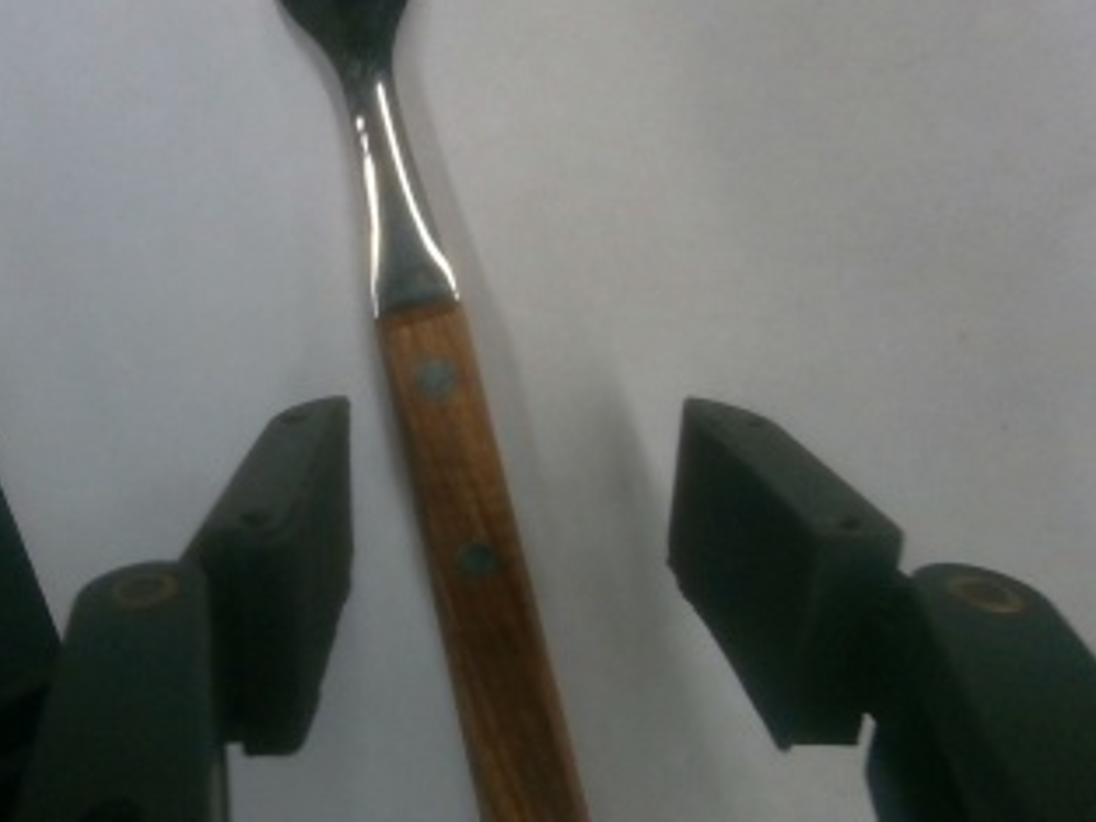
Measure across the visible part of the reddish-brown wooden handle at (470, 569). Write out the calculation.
Actual span ≈ 1.4 cm
Edge pixels: (432, 579), (521, 558)
Span in the image = √((521 - 432)² + (579 - 558)²) = 91 px
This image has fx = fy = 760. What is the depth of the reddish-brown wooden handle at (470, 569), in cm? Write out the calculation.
Depth = focal length × actual span / span in the image = 760 × 1.4 / 91 = 11.7 cm
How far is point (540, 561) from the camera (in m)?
0.12
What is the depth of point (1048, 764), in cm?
4.7
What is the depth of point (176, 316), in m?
0.12
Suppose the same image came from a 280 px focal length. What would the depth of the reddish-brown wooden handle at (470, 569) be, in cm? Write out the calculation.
Depth = focal length × actual span / span in the image = 280 × 1.4 / 91 = 4.3 cm
